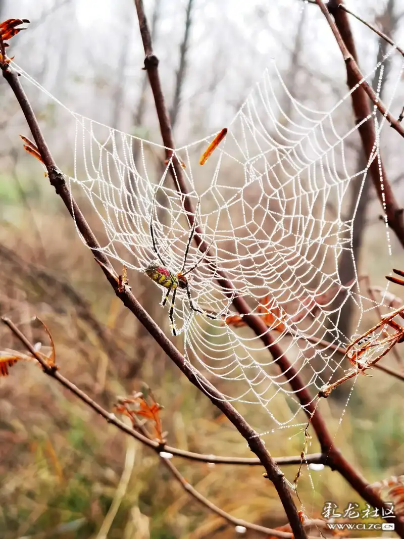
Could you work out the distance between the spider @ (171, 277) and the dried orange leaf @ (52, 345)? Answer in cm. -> About 6.7 centimetres.
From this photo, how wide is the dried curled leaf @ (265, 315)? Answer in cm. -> About 1.8 centimetres.
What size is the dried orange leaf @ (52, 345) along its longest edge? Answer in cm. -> About 2.5 centimetres.
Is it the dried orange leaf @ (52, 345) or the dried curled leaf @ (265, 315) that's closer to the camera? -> The dried orange leaf.
